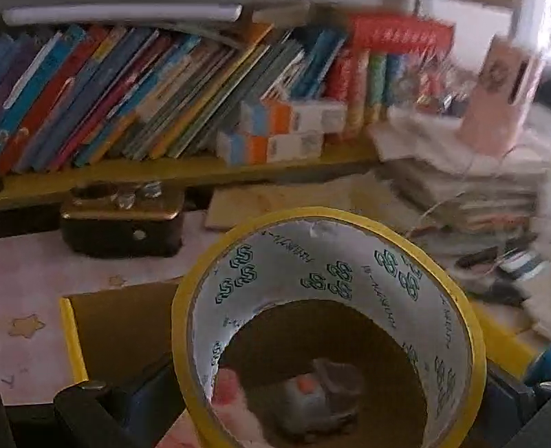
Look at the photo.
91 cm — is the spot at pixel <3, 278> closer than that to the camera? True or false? True
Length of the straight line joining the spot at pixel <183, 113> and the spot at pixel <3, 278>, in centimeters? 33.1 cm
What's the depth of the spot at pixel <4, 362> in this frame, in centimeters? 38.5 cm
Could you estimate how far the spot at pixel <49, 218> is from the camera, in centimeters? 60.5 cm
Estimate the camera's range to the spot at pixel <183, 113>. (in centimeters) 69.2 cm
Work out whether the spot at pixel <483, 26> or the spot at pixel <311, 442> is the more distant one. The spot at pixel <483, 26>
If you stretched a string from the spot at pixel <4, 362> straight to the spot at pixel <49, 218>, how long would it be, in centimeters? 25.8 cm
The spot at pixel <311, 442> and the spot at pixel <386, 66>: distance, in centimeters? 63.4 cm
